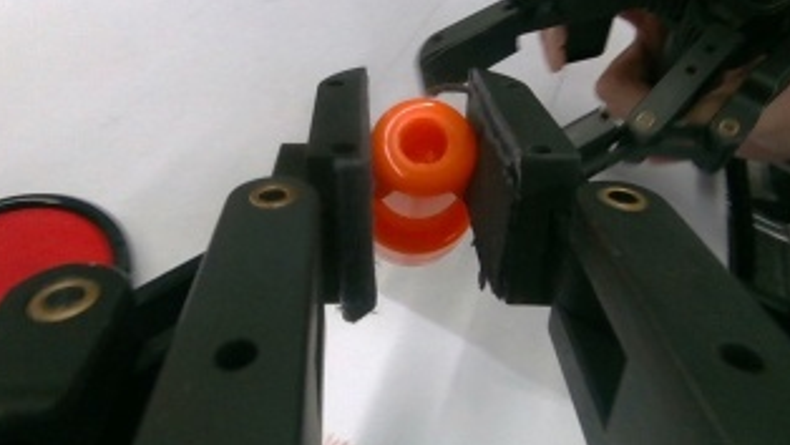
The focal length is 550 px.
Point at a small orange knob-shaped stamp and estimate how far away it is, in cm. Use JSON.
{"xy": [421, 134], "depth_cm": 10.5}
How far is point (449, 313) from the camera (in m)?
0.22
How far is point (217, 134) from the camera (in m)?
0.25
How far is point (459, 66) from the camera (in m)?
0.20
